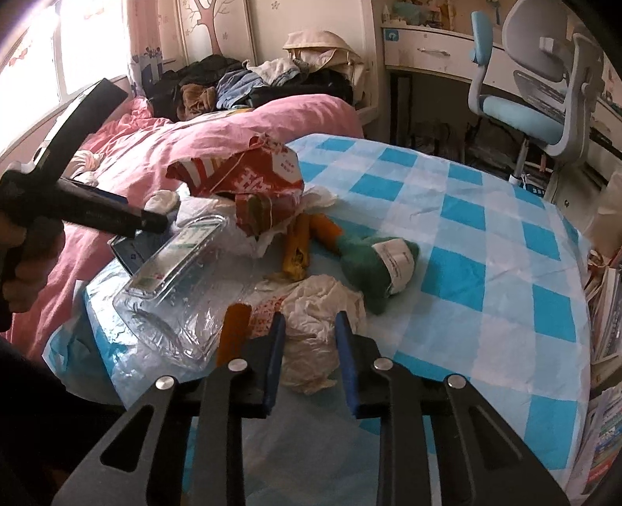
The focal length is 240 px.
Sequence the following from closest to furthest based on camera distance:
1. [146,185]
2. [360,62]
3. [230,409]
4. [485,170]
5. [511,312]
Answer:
[230,409] < [511,312] < [146,185] < [360,62] < [485,170]

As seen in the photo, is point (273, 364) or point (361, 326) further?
point (361, 326)

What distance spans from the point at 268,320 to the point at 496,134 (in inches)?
58.83

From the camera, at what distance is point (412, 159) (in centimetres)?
34.1

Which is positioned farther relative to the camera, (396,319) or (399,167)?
(399,167)

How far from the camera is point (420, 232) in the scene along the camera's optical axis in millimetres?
217

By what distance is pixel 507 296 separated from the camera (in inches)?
5.90

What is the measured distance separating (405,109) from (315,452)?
1.512m

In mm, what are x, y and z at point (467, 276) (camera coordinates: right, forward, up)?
(132, 172, -18)

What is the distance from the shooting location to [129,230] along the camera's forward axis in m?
0.131

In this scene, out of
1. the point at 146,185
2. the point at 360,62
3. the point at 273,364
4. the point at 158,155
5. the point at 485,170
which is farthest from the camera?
the point at 485,170

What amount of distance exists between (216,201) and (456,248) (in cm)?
21.1

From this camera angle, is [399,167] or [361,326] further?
[399,167]

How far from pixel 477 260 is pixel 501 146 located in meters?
1.324

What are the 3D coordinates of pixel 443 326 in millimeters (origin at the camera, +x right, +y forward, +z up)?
(92, 144, -50)

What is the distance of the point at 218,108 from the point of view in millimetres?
844

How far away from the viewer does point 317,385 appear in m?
0.113

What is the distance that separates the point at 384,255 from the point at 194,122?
0.757 metres

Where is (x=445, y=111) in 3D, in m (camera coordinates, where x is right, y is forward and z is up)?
(0.792, 1.087, 0.843)

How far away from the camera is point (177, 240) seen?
0.471ft

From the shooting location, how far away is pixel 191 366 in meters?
0.126

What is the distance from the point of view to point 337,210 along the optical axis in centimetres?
25.3

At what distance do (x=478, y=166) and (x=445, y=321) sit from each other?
119.9 cm
